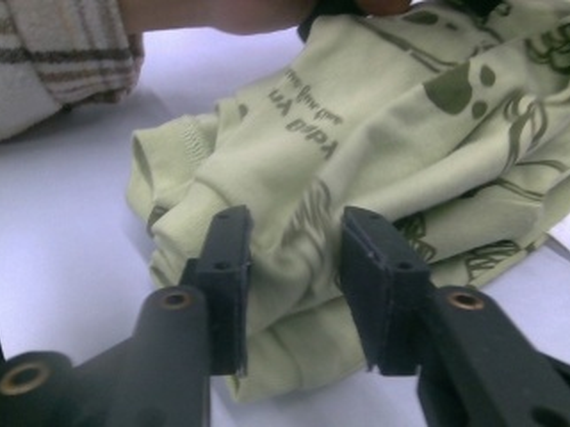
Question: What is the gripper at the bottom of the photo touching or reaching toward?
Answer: Pale green printed fabric

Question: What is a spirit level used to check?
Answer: A spirit level is used to check whether a surface is horizontal or vertical.

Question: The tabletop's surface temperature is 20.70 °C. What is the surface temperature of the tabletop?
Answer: The tabletop's surface temperature is 20.70 °C.

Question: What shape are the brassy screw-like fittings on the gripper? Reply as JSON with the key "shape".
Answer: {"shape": "round"}

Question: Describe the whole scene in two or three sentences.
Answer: A crumpled pale green garment with dark printed patterns and lettering lies on a white surface. Two dark gripper jaws reach in from the bottom of the view. At the top, a person's hand is near the fabric, and a plaid sleeve shows at the upper left.

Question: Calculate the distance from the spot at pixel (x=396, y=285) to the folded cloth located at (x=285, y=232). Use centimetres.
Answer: approx. 3.4 cm

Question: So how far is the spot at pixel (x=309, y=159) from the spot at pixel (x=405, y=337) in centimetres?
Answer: approx. 5.3 cm

